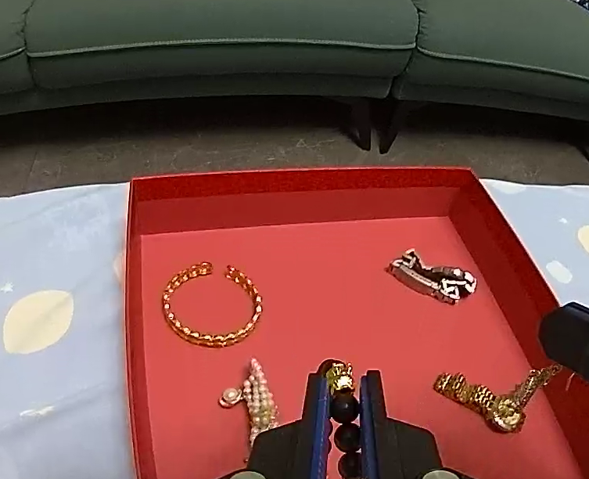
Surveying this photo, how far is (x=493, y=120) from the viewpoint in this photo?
1284mm

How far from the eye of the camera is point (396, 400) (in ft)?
0.84

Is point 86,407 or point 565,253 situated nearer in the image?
point 86,407

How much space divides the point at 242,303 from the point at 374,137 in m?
0.90

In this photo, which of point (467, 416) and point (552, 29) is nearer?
point (467, 416)

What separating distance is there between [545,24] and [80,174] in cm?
103.8

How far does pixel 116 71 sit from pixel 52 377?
0.65 m

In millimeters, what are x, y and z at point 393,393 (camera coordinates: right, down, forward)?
(55, 86, 259)

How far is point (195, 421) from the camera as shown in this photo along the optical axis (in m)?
0.23

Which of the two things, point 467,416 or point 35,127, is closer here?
point 467,416

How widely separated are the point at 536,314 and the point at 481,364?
0.05 meters

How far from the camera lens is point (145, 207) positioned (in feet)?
0.98

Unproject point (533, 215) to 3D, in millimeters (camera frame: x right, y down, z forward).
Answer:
(206, -23, 385)

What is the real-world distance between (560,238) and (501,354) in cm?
15.0

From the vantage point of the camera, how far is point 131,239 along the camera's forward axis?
257 mm

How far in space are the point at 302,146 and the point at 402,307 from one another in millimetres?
811

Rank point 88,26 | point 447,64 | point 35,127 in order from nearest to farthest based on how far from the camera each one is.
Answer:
point 88,26 → point 447,64 → point 35,127

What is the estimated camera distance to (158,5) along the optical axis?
72.1 centimetres

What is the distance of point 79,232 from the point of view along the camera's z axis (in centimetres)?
31.4

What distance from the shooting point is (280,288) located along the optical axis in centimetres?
30.1

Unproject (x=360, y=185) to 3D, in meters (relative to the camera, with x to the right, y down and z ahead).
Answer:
(0.044, -0.037, 0.328)

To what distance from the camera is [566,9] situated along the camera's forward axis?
963 millimetres

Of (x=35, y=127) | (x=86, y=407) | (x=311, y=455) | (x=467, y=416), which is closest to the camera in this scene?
(x=311, y=455)
